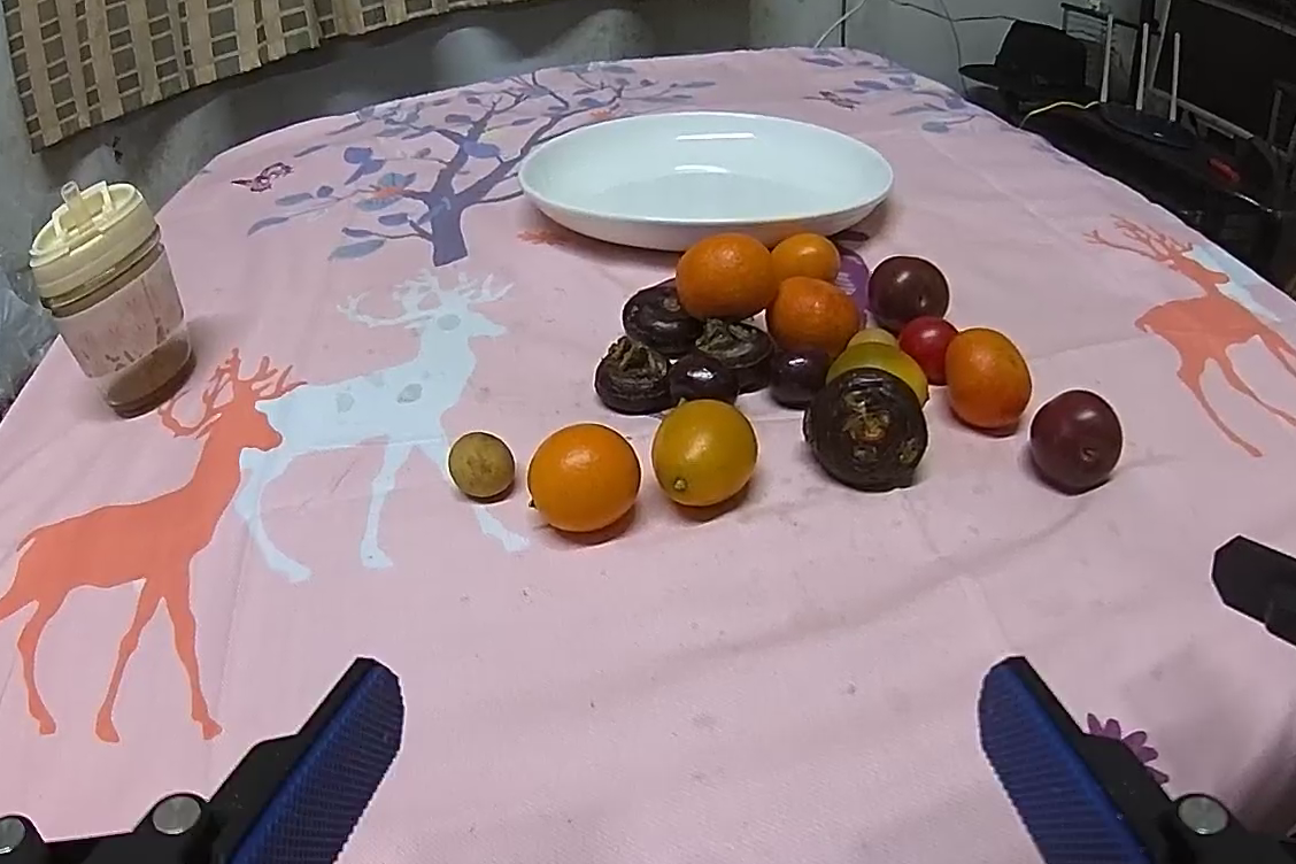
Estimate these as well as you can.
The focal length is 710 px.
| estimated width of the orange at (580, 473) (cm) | 3.8 |
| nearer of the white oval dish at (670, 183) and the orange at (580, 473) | orange |
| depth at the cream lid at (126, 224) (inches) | 10.6 |
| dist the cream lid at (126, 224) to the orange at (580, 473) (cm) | 29.6 |
